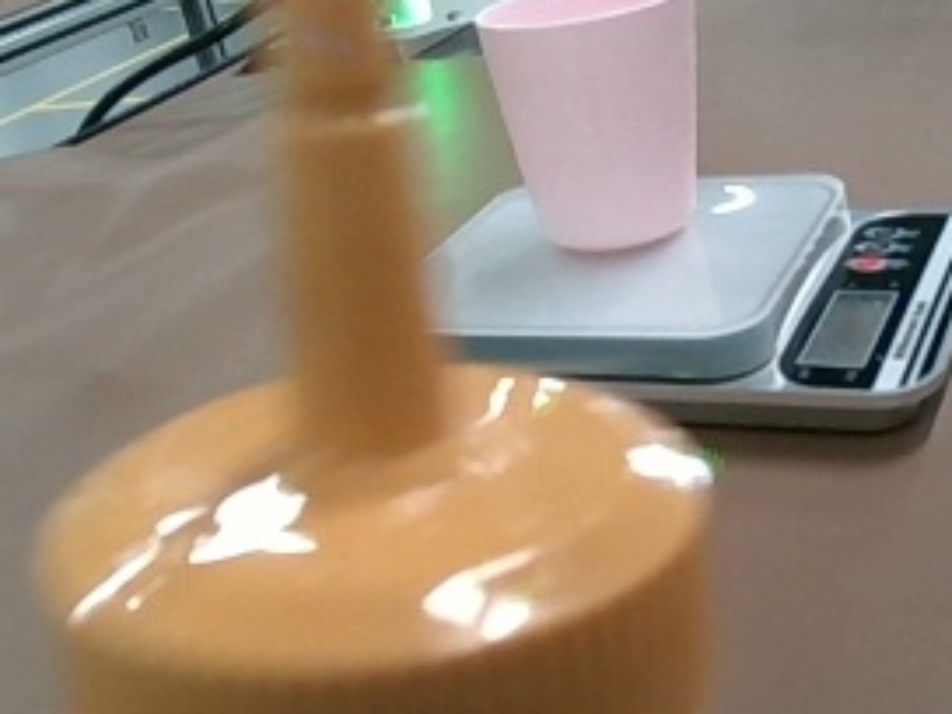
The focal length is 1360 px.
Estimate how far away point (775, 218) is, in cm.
49.1
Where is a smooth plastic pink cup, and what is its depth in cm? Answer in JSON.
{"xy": [593, 61], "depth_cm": 43.8}
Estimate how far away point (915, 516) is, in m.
0.376
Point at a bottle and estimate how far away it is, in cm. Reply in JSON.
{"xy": [383, 603], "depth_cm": 9.2}
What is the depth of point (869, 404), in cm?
40.0
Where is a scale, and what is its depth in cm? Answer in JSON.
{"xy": [785, 313], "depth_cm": 44.2}
